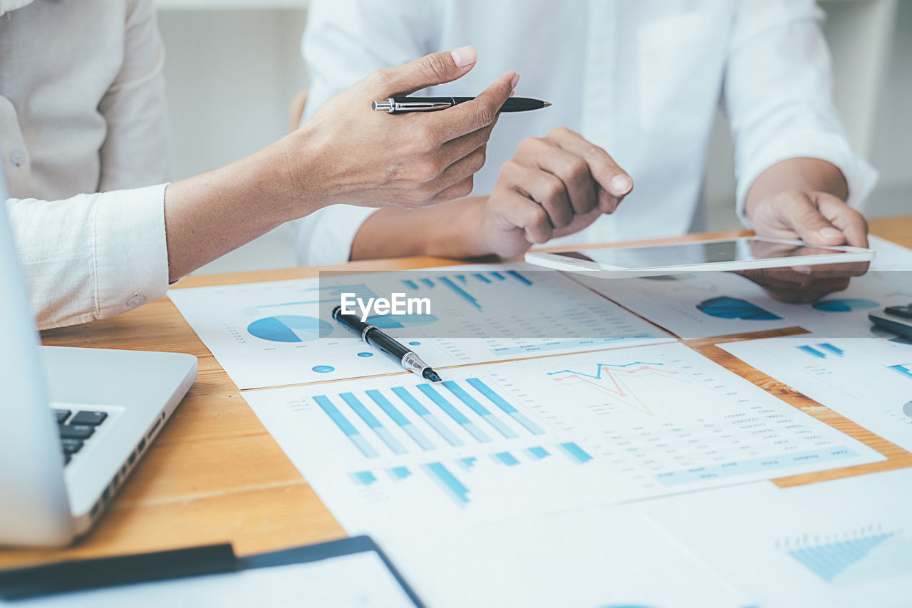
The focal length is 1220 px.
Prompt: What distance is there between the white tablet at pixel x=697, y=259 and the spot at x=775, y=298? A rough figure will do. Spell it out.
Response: eleven centimetres

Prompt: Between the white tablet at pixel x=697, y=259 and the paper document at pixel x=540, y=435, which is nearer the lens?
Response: the paper document

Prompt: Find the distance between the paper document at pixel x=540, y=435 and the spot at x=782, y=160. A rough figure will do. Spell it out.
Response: fifty-five centimetres

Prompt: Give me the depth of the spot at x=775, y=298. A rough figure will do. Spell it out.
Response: eighty-six centimetres

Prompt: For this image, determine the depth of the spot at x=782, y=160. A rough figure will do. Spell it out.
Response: one hundred eight centimetres

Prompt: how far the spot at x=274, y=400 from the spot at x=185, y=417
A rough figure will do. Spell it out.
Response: five centimetres

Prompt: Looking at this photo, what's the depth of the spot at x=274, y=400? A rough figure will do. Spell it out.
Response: sixty-seven centimetres

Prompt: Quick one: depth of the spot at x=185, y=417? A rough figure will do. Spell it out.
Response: sixty-five centimetres

